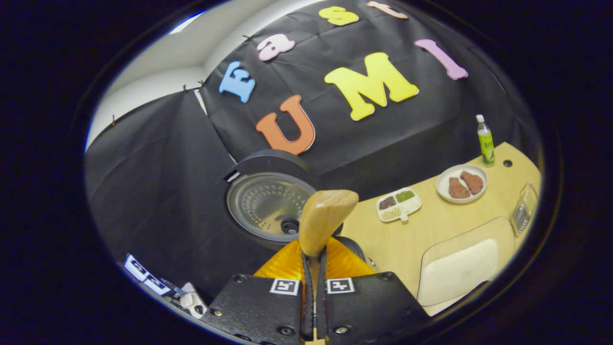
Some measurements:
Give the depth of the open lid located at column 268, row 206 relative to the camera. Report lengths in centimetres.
24.9 centimetres
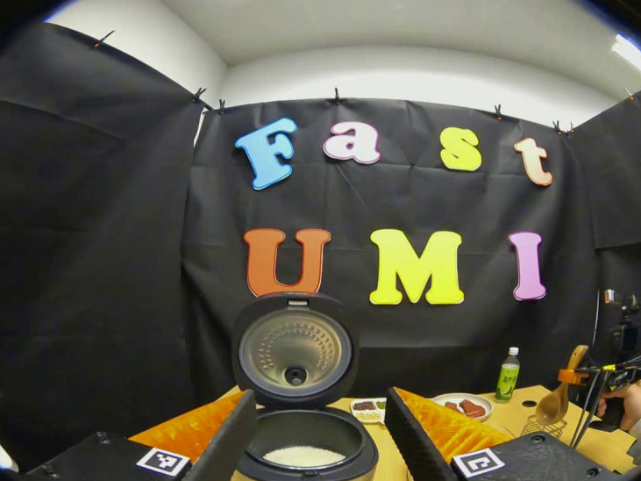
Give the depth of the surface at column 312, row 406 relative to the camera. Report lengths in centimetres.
41.0 centimetres
